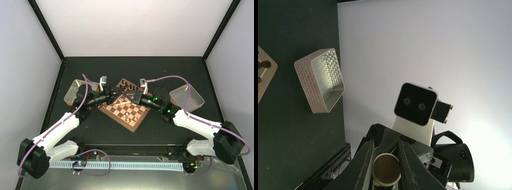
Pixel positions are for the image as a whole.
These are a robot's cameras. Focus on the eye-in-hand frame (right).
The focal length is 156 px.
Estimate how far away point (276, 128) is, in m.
0.349
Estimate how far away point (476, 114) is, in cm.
70.0
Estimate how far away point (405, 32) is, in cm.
73.8
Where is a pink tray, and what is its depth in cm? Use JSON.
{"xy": [307, 85], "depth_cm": 43.8}
